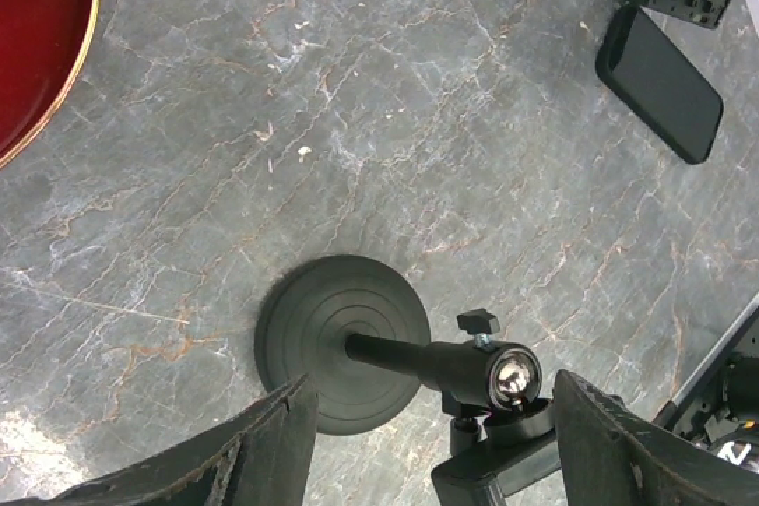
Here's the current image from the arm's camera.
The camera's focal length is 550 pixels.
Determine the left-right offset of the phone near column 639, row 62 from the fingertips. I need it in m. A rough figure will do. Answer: Close to 0.17m right.
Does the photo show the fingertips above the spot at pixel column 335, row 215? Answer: No.
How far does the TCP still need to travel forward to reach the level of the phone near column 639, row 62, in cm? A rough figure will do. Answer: 38cm or so.
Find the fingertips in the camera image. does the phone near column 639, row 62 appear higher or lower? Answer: The phone near column 639, row 62 is higher in the camera image.
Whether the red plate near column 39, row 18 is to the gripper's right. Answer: No.
